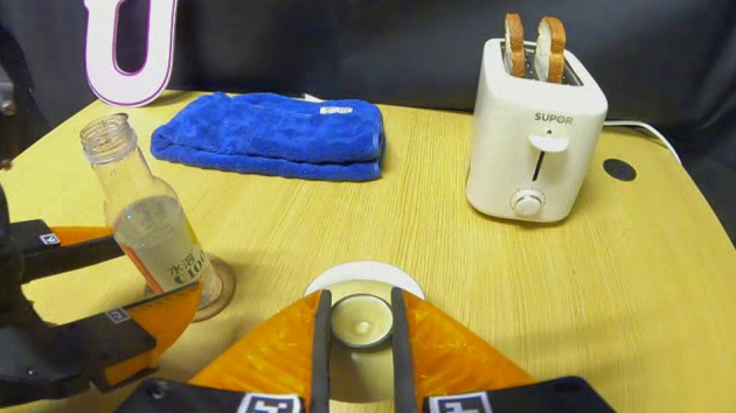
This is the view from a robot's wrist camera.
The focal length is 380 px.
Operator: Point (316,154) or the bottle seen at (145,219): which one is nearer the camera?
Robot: Going with the bottle seen at (145,219).
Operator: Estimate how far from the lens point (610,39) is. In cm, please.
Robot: Depth: 42.9cm.
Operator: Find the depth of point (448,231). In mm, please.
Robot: Estimated at 404mm.
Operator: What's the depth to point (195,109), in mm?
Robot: Roughly 536mm from the viewpoint.
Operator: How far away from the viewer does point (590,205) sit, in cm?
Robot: Somewhere near 41.9cm.
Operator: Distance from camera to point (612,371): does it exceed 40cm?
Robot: No.
